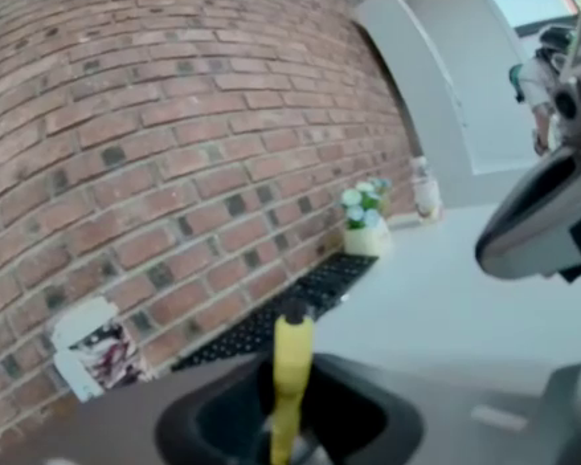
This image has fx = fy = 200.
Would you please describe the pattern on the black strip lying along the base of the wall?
It is black with small white dots.

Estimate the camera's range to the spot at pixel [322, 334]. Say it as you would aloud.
twenty-seven centimetres

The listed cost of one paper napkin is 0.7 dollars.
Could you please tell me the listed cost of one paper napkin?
One paper napkin is listed at 0.7 dollars.

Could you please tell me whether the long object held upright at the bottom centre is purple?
No, it's yellow.

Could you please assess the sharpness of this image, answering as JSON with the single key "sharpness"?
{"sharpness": "somewhat blurry"}

